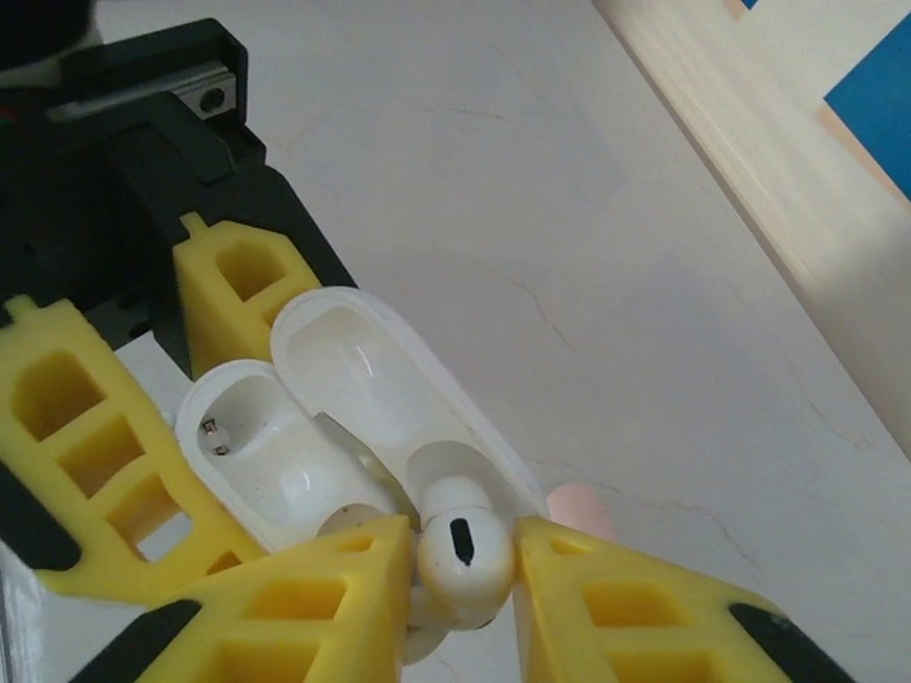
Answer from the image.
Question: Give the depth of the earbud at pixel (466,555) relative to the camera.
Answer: Approximately 78 mm.

